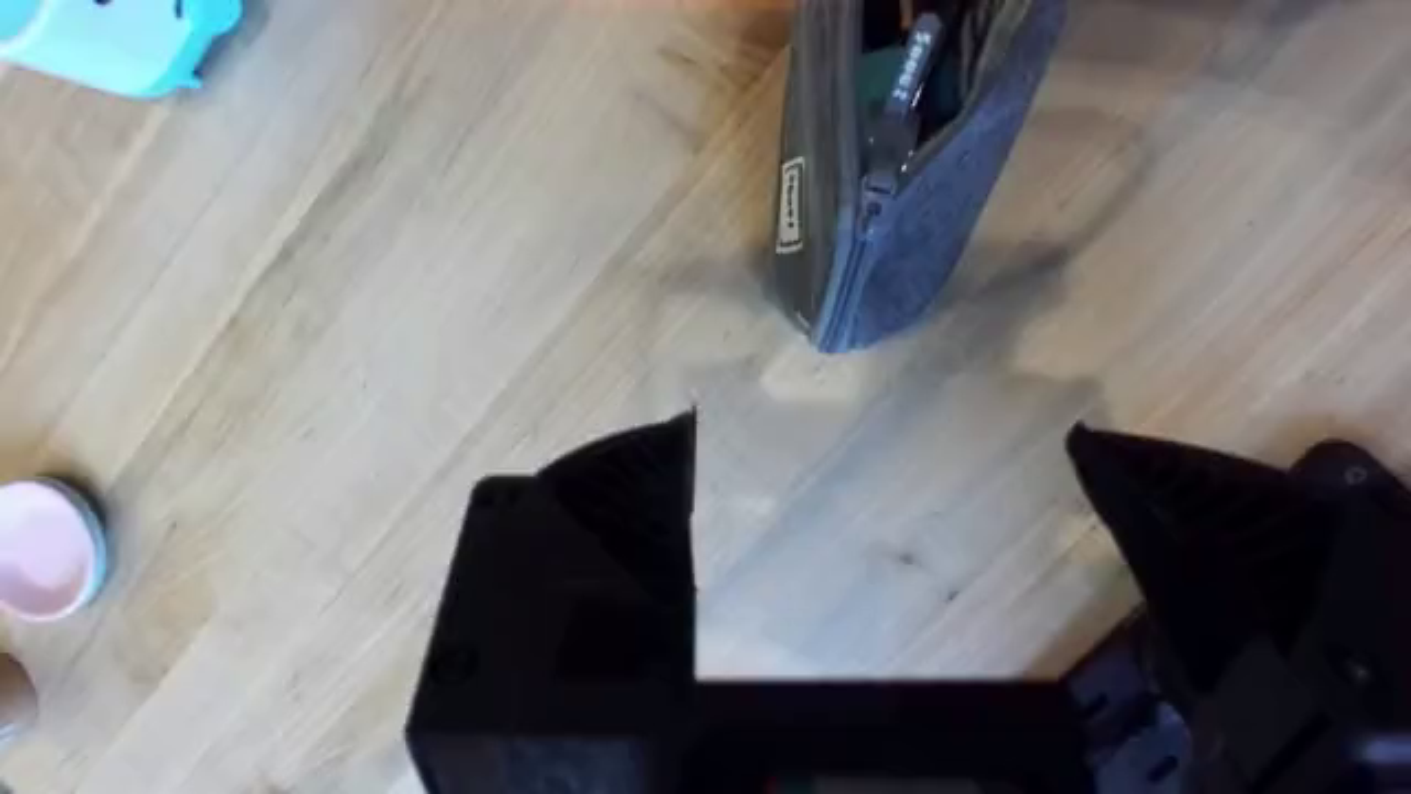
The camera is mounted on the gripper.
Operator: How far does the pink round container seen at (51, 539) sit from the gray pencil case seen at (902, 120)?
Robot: approx 50.9 cm
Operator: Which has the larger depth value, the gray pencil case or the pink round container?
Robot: That would be the pink round container.
